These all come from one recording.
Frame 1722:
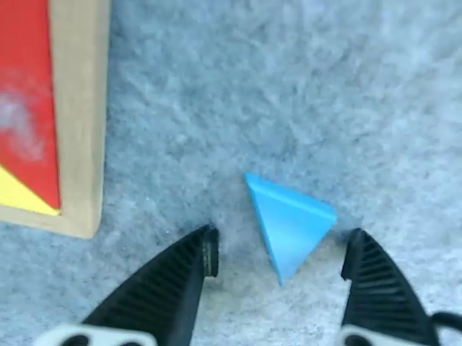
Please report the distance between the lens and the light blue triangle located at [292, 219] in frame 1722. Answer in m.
0.107 m

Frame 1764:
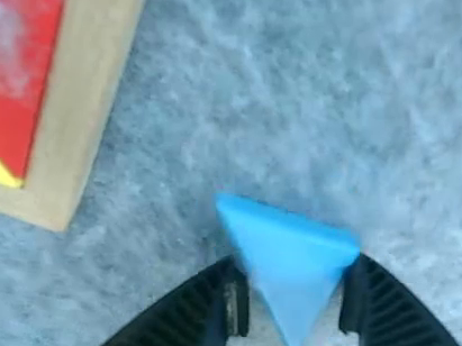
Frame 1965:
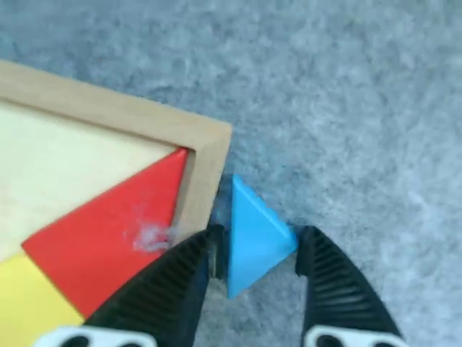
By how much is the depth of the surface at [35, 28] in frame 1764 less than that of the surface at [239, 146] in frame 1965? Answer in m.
0.024 m

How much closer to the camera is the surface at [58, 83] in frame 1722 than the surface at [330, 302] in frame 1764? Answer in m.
0.045 m

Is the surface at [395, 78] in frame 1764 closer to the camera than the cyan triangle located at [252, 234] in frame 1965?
Yes

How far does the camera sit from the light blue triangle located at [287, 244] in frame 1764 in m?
0.107 m

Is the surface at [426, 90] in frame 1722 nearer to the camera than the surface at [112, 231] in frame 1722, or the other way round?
The surface at [426, 90] in frame 1722

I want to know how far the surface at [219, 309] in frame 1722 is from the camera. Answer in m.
0.151 m

